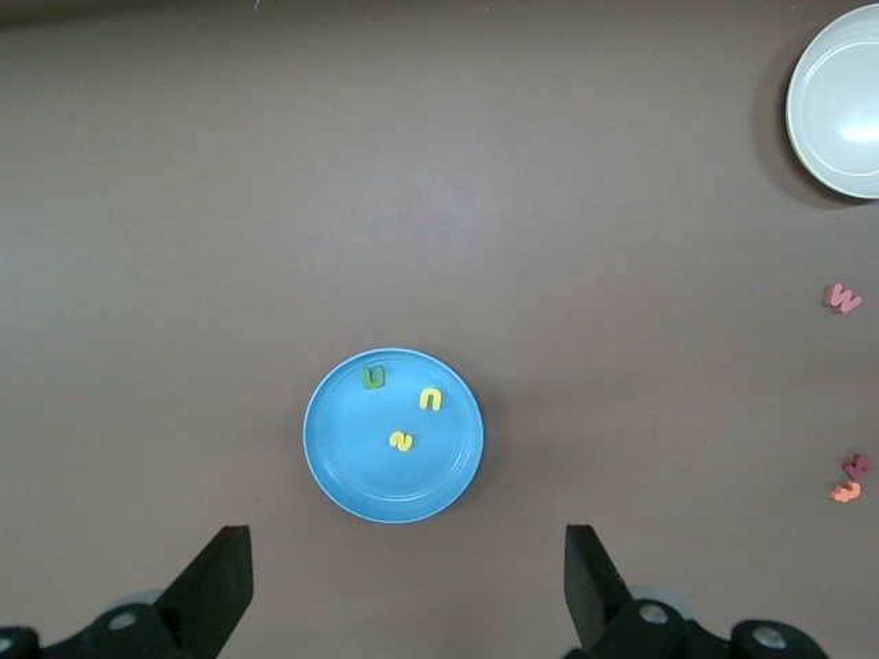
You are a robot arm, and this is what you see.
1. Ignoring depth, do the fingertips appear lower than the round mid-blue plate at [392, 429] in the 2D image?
yes
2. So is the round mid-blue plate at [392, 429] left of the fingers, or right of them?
left
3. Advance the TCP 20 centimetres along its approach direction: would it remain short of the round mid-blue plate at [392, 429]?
yes
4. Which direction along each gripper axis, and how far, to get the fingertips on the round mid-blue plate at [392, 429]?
4.9 centimetres left, 8.1 centimetres down, 43.1 centimetres forward
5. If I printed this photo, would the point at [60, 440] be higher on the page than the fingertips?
yes
